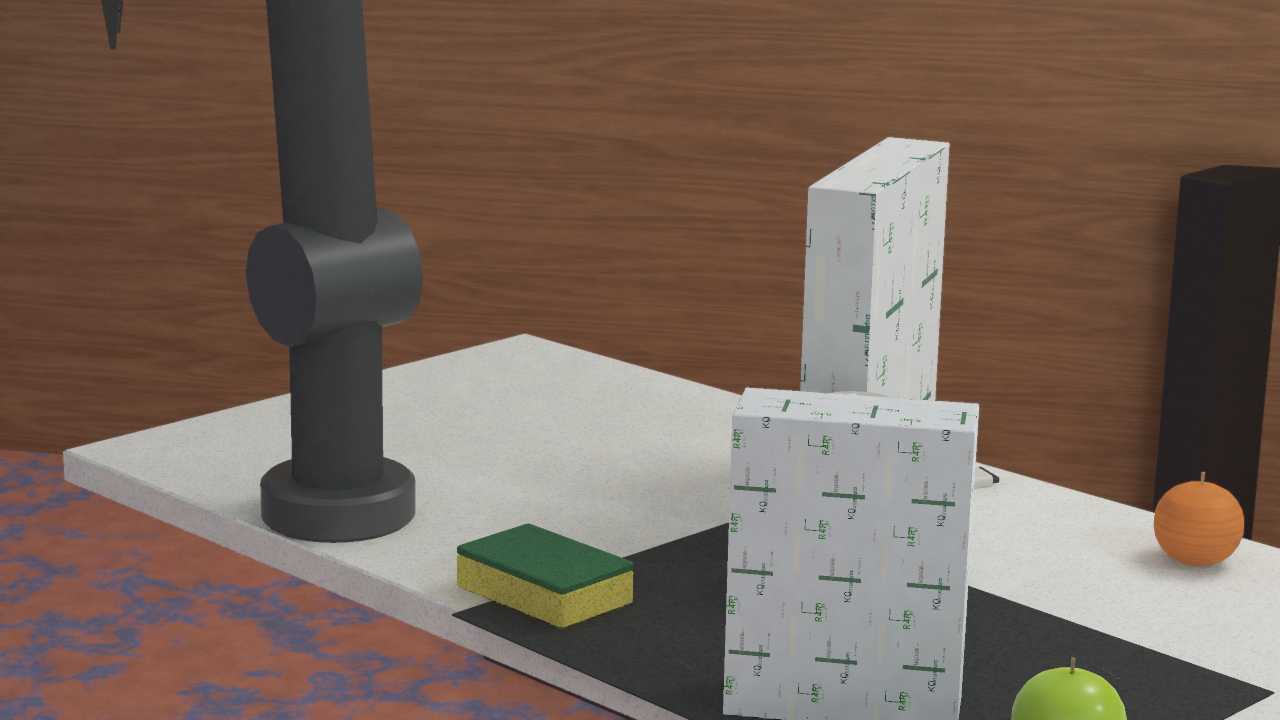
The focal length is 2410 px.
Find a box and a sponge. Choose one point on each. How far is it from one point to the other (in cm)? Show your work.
Box: pixel (848, 556), depth ≈ 150.5 cm
Sponge: pixel (545, 575), depth ≈ 169.1 cm
Offset across the image ≈ 19.8 cm
Depth offset = 169.1 − 150.5 = 18.6 cm
Straight-line distance = √(offset across the image² + depth offset²) = √(19.8² + 18.6²) = 27.2 cm
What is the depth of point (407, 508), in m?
1.87
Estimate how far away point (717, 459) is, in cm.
204.9
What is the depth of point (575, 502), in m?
1.94
